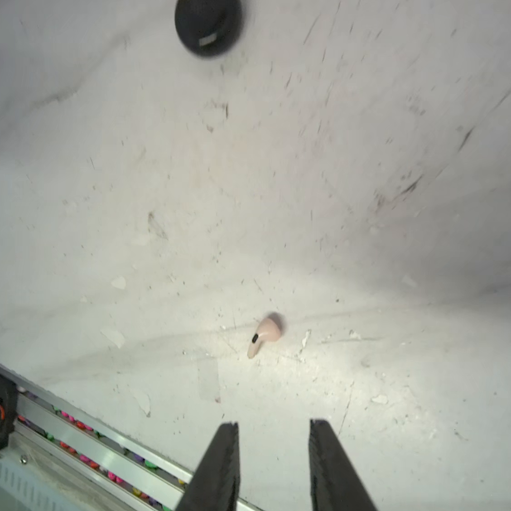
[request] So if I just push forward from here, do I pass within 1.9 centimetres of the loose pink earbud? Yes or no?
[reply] no
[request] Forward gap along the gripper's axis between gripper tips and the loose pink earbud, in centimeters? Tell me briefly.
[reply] 10.4 centimetres along the approach axis.
